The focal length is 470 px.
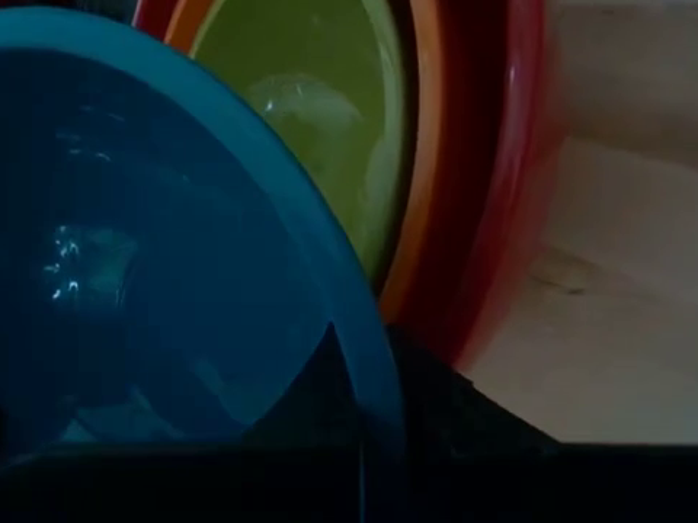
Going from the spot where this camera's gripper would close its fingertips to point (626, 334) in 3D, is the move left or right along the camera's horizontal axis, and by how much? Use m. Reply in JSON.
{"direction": "right", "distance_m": 0.081}

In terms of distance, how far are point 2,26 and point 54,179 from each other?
1.89 inches

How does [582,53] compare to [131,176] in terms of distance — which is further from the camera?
[582,53]

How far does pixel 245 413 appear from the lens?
129 mm

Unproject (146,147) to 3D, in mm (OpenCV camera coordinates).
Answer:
(-50, -28, 116)

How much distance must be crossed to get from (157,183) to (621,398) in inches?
6.12

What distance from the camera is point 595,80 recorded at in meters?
0.158

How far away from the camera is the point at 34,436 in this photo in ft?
0.474

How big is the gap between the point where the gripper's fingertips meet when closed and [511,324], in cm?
8.8

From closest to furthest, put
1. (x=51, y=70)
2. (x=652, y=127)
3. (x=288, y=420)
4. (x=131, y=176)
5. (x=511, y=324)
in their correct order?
(x=288, y=420) → (x=51, y=70) → (x=131, y=176) → (x=652, y=127) → (x=511, y=324)

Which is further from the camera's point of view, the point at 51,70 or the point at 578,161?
the point at 578,161

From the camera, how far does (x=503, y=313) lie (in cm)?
18.1

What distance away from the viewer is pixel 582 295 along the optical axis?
16.1 cm

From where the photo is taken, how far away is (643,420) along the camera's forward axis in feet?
0.484

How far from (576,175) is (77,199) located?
15.8cm

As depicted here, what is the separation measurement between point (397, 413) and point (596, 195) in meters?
0.120

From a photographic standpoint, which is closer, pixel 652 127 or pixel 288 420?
pixel 288 420

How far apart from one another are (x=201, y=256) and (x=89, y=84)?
48 mm

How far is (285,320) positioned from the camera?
11.6cm

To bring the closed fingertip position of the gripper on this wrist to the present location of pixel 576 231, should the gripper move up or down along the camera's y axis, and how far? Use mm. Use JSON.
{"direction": "up", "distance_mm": 30}

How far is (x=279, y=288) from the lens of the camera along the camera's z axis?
115mm

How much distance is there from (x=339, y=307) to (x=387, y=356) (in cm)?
1.1

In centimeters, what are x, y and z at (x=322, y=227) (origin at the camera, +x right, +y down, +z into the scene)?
(-0.4, -0.5, 7.4)

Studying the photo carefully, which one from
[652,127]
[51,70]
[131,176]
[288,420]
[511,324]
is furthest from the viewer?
[511,324]

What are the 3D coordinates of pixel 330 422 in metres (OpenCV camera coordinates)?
(-0.002, 0.021, 0.062)

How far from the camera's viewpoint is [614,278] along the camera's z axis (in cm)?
15.4

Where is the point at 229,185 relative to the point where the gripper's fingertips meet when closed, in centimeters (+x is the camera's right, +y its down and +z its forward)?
(-3.6, -3.8, 0.3)
